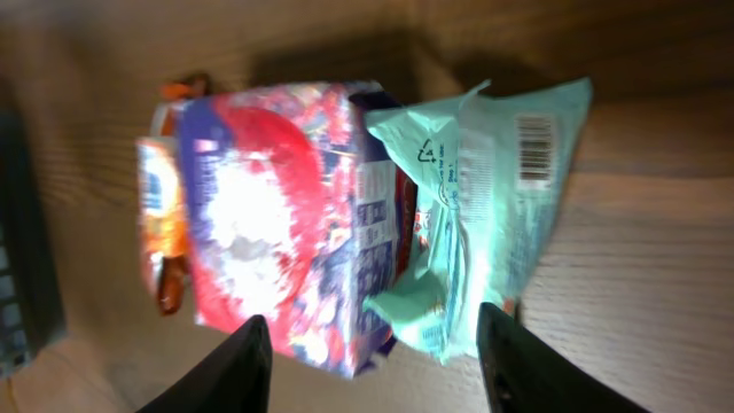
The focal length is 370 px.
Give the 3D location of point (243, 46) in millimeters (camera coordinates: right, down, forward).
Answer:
(-76, -101, 236)

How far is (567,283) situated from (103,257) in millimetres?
447

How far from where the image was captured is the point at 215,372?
66mm

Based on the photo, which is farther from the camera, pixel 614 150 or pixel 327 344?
pixel 327 344

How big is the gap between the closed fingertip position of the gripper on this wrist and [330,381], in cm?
17.5

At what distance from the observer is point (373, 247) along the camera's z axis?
0.499ft

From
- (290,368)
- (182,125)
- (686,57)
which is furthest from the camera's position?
(290,368)

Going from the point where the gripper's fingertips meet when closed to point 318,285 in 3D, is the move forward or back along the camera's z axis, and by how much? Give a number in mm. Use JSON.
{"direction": "forward", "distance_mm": 61}

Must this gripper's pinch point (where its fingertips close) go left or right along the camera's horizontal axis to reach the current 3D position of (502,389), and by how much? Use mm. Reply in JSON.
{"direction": "right", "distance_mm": 31}

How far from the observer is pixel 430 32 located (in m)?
0.170

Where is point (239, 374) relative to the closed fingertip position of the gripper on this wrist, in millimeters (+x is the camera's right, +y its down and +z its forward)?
(-25, -1, -21)

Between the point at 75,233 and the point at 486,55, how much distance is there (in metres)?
0.491

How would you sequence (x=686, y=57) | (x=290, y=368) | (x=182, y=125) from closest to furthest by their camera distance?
(x=686, y=57)
(x=182, y=125)
(x=290, y=368)

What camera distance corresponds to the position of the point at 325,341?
0.160 m

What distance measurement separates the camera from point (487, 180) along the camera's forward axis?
12.7 cm

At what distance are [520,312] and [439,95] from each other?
4.19 inches

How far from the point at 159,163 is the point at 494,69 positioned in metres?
0.188

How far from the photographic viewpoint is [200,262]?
193 millimetres

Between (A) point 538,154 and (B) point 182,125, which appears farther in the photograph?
(B) point 182,125

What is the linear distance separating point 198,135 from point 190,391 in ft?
0.489

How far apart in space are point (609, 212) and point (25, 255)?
0.627 metres

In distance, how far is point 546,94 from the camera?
0.471 ft

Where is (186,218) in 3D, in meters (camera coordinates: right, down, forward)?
(-0.093, 0.007, 0.195)

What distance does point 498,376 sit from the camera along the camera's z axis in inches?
3.19

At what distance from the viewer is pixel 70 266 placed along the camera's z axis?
0.463 metres

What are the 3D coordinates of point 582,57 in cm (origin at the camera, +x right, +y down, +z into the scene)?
(8.3, -5.6, 14.0)

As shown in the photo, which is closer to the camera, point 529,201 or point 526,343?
point 526,343
